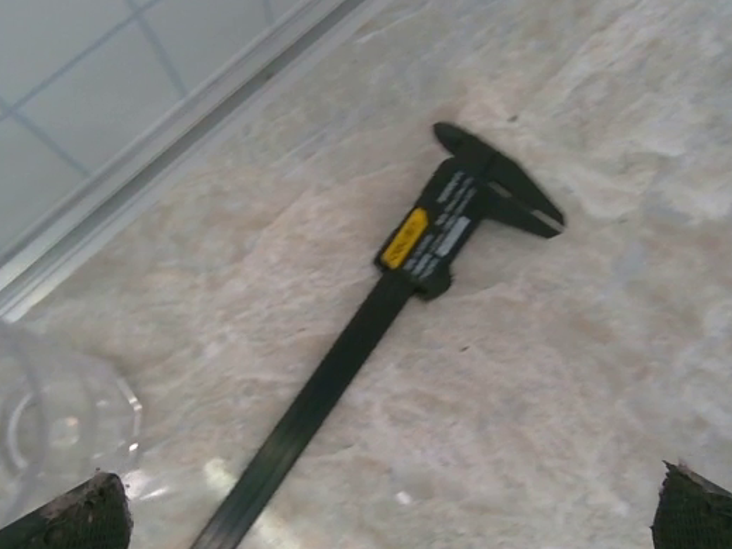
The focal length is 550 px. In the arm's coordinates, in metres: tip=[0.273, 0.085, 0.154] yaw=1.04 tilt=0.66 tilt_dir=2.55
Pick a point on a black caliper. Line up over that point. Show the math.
Black caliper: pixel (335, 372)
Where the gripper would land: (375, 448)
Gap right in the image ≈ -0.018 m
Gap up in the image ≈ 0.034 m
Image right, in the arm's axes = (cos(yaw), sin(yaw)) = (cos(1.04), sin(1.04)) = (0.506, 0.862)
Image up, in the arm's axes = (-sin(yaw), cos(yaw)) = (-0.862, 0.506)
Move = gap right × image right + gap up × image up = -0.018 × (0.506, 0.862) + 0.034 × (-0.862, 0.506) = (-0.038, 0.002) m
Goal = tip + move = (0.273, 0.085) + (-0.038, 0.002) = (0.235, 0.087) m
Length of the move = √((-0.038)² + 0.002²) = 0.038 m
Lined up to begin with (within 0.02 m)? 0.038 ≥ 0.02, so no
